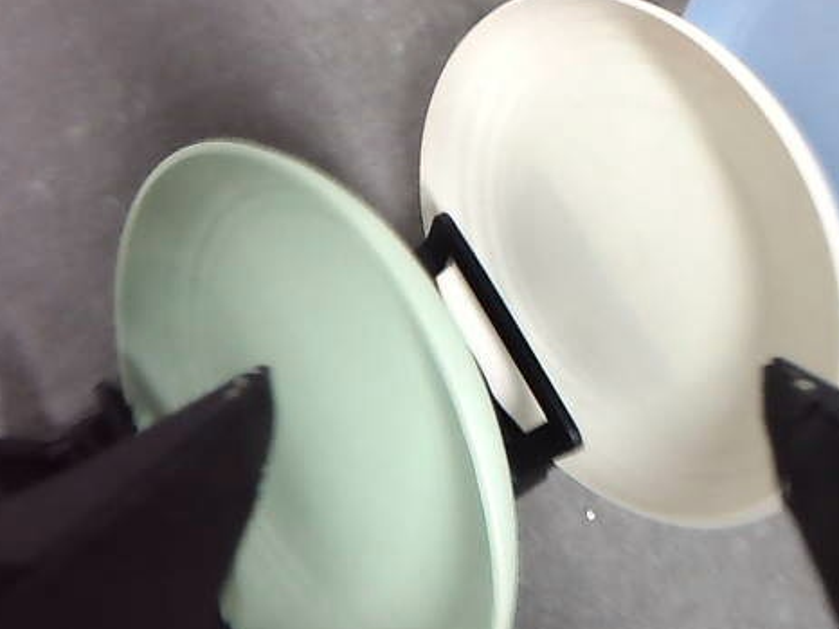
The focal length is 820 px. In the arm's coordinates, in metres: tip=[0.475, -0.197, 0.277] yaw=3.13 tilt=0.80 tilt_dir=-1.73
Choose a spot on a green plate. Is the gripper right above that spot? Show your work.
Green plate: at (380, 546)
Going straight down, the gripper lands at: (474, 459)
Gap right in the picture ~ -0.022 m
Gap up in the picture ~ -0.014 m
Picture right, in the arm's axes = (cos(yaw), sin(yaw)) = (cos(3.13), sin(3.13)) = (-1.000, 0.012)
Picture up, in the arm's axes = (-sin(yaw), cos(yaw)) = (-0.012, -1.000)
Move = gap right * picture right + gap up * picture up = -0.022 * (-1.000, 0.012) + (-0.014) * (-0.012, -1.000) = (0.022, 0.014) m
New position = tip + move = (0.475, -0.197) + (0.022, 0.014) = (0.497, -0.183) m
Length of the move = sqrt(0.022**2 + 0.014**2) = 0.026 m
Lined up (within 0.02 m)? 0.026 >= 0.02, so no
